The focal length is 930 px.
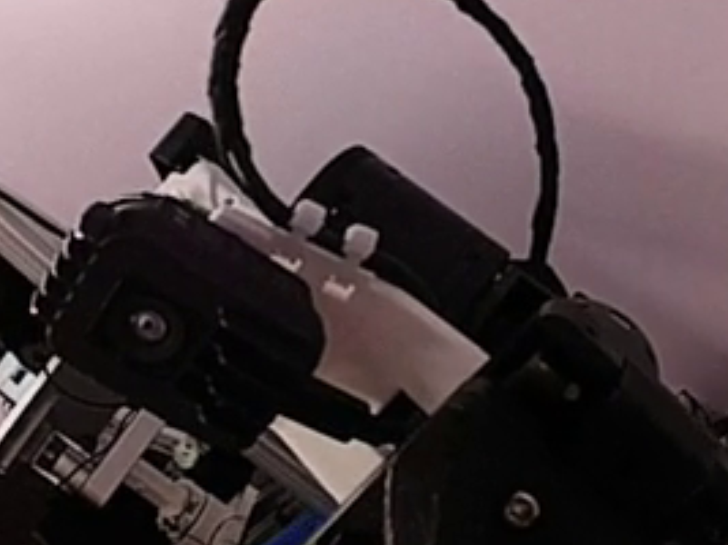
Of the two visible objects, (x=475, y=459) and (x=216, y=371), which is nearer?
(x=475, y=459)

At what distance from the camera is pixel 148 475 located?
1421 mm

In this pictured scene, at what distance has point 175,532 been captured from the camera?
140.6 cm

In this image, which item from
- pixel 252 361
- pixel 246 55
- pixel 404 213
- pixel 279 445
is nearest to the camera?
pixel 252 361

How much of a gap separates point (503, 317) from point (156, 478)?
126.4 cm

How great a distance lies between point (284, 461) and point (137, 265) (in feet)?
2.149

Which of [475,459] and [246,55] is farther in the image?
[246,55]

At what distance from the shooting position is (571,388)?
0.177m

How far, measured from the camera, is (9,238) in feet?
2.483

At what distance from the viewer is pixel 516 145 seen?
66.2cm

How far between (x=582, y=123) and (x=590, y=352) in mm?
501

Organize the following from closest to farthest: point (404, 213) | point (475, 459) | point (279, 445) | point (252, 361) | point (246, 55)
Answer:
point (475, 459) → point (252, 361) → point (404, 213) → point (246, 55) → point (279, 445)

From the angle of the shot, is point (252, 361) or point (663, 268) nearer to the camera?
point (252, 361)

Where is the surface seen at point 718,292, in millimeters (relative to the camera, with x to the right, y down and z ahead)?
(274, 14, 686)

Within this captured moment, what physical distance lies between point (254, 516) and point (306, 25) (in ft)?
3.130

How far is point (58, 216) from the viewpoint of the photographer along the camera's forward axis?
766mm

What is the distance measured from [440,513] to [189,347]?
0.061 metres

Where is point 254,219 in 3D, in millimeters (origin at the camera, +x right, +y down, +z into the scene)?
(-22, -11, 188)

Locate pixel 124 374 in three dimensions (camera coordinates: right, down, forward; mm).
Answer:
(-48, 20, 182)

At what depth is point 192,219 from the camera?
17.4cm

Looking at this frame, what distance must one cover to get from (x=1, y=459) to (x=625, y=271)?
0.611 meters

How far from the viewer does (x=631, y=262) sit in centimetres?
69.0

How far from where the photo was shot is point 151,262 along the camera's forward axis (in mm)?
170
